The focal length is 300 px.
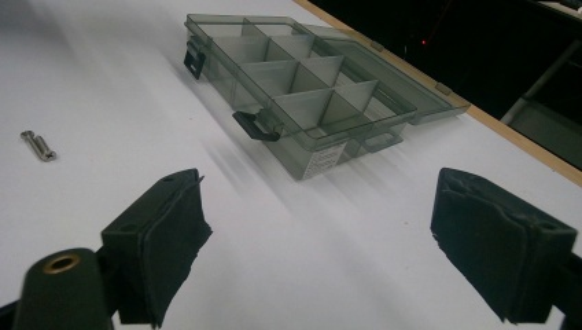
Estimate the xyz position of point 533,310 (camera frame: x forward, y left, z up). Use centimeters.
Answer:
(6.4, -5.3, -3.1)

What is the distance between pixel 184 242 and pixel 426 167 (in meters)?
0.251

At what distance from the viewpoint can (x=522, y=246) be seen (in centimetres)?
6.1

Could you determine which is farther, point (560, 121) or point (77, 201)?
point (560, 121)

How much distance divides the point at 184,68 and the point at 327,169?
0.175 metres

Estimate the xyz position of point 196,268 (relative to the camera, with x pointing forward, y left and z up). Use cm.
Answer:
(15.5, 4.9, -5.4)

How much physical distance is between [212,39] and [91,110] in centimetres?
10.9

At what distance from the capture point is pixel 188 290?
147 mm

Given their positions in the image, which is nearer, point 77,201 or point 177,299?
point 177,299

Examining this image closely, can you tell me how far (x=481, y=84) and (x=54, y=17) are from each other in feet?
5.807

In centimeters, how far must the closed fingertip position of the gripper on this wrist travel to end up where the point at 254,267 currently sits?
7.7

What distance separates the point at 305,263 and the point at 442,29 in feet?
6.465

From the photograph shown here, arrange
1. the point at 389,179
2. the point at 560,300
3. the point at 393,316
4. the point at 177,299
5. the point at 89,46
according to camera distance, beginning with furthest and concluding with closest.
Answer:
the point at 89,46
the point at 389,179
the point at 393,316
the point at 177,299
the point at 560,300

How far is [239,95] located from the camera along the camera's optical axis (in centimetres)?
24.1

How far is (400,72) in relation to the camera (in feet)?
1.386

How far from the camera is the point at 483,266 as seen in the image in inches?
2.83

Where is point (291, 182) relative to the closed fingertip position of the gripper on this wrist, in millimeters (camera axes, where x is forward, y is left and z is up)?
(106, 8, -6)

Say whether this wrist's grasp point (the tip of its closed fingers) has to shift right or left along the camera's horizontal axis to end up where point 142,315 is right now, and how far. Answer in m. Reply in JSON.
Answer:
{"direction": "left", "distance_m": 0.041}

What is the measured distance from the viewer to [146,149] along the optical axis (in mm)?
205

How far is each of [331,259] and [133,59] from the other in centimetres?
25.3

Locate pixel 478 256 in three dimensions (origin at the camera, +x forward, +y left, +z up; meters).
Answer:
(0.073, -0.046, -0.023)

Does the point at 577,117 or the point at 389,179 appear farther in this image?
the point at 577,117

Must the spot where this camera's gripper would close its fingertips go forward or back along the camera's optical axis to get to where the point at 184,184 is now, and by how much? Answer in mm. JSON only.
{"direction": "back", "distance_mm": 30}

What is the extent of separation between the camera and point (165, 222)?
68mm

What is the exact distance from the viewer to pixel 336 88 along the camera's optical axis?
25.0 cm

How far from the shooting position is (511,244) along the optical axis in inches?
2.51

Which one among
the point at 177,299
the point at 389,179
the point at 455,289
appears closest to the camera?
the point at 177,299
